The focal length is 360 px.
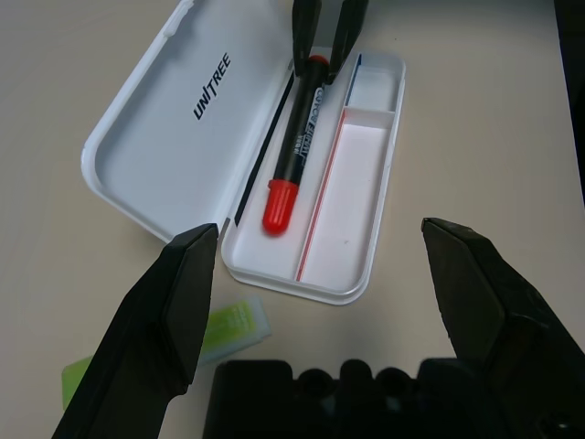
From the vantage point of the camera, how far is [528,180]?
0.229 meters

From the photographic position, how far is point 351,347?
0.614ft

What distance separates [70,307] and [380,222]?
0.191 meters

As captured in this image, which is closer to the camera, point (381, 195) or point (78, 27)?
point (381, 195)

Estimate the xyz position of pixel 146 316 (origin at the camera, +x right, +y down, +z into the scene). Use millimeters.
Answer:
(-32, 21, 78)

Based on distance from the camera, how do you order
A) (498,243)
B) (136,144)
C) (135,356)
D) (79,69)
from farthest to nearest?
(79,69) → (498,243) → (136,144) → (135,356)

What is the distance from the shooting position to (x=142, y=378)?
7.6cm

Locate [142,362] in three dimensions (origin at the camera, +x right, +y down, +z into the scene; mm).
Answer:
(-32, 30, 76)

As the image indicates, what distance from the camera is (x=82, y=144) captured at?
27.3 cm

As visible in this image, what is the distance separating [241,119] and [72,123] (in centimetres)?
15.3

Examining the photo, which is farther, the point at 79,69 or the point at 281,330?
the point at 79,69

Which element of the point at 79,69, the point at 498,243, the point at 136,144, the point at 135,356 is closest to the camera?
the point at 135,356

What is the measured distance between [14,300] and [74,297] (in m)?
0.038

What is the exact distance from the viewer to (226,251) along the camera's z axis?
21.0 centimetres

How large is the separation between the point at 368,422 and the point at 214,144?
0.605 feet

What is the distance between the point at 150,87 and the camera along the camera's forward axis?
171 mm

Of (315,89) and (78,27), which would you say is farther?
(78,27)

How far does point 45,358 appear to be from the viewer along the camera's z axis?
0.198 meters

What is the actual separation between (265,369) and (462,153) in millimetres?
227

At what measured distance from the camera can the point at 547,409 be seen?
67 mm

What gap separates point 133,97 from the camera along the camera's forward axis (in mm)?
163

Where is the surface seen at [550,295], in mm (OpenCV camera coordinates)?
(138, 40, 192)

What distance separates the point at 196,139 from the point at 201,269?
116 millimetres
